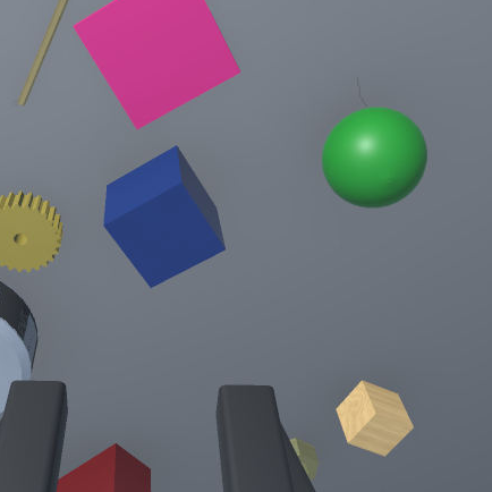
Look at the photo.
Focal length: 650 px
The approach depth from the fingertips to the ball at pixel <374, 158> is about 0.165 m.
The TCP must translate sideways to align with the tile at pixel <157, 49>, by 0.003 m right.
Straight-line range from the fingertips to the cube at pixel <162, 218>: 0.178 m.
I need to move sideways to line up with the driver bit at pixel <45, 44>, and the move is 0.043 m left.
